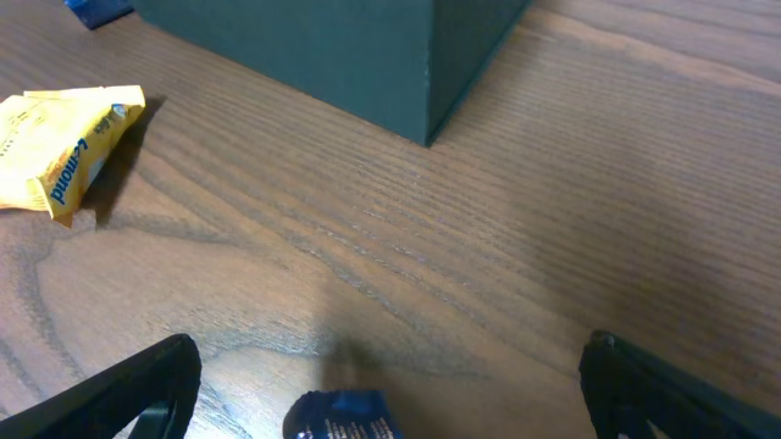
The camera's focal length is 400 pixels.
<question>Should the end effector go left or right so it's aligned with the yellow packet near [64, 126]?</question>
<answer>left</answer>
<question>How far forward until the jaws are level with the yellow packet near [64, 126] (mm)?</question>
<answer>104 millimetres</answer>
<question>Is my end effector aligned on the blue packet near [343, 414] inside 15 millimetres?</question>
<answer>no</answer>
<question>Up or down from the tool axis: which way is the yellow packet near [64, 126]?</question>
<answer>up</answer>
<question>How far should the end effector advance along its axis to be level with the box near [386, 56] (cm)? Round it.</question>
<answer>9 centimetres</answer>
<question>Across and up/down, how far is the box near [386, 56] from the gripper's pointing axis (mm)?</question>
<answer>1 millimetre to the left and 65 millimetres up</answer>
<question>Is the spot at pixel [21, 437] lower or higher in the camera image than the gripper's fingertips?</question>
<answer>lower</answer>
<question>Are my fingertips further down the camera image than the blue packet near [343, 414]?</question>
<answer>no</answer>
